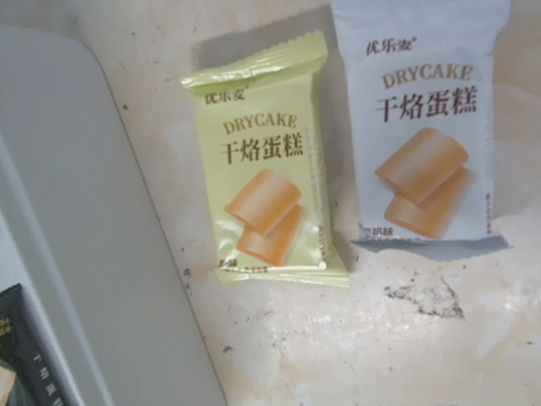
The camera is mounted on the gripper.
[request] Distance from camera to the spot at 244,253 minus distance to the spot at 404,168: what is it? In centimetres, please.
[reply] Just about 2.9 centimeters.
[request] Looking at this photo, what's the depth of the spot at 189,127? In centimetres, please.
[reply] I'd say 16.5 centimeters.
[request] What's the range from the camera to the spot at 334,171? In centimetres, please.
[reply] About 14.7 centimeters.
